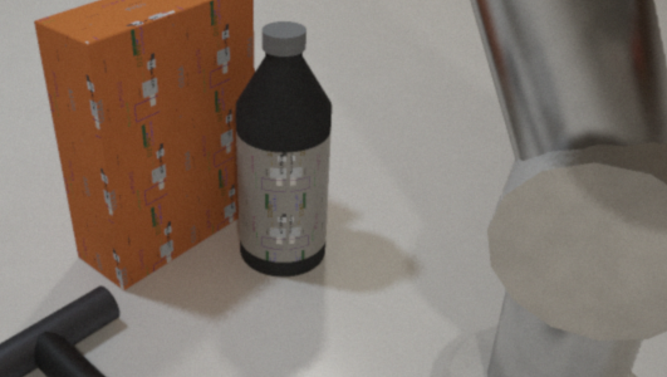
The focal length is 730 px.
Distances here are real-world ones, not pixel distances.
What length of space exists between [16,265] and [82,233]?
0.07 m

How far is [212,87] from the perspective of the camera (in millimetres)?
535

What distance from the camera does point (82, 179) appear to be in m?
0.51

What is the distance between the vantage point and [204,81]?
52.5 cm

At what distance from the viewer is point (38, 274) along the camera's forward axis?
1.813 feet

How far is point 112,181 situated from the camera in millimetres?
490

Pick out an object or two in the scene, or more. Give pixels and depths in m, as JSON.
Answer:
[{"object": "bottle", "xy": [283, 158], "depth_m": 0.506}, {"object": "box", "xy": [150, 117], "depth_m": 0.495}]

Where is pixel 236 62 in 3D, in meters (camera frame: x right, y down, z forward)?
(-0.073, -0.095, 0.545)

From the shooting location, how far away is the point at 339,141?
2.428ft

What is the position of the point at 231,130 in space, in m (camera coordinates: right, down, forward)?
(-0.080, -0.046, 0.571)

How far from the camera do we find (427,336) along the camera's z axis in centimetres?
52.3

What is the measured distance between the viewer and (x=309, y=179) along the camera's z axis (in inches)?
20.58
